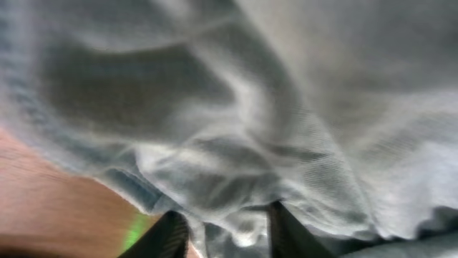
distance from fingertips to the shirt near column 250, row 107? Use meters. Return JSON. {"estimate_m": 0.051}
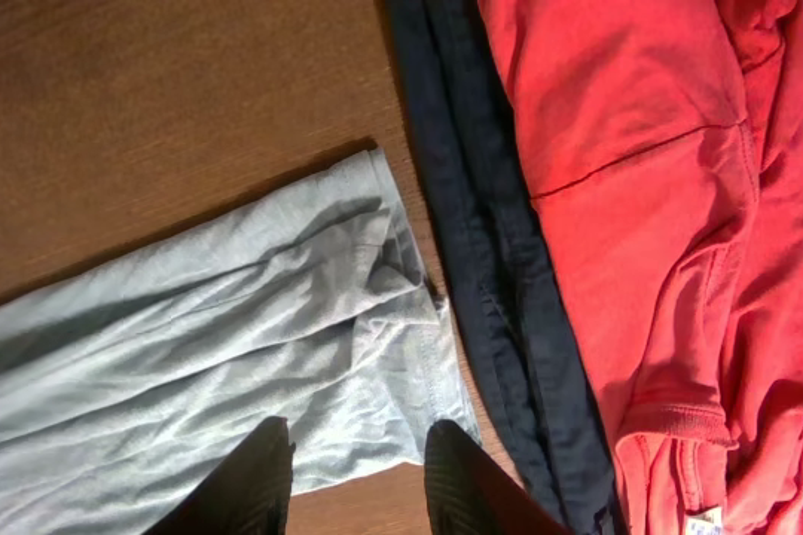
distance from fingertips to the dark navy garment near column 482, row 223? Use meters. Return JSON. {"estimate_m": 0.179}
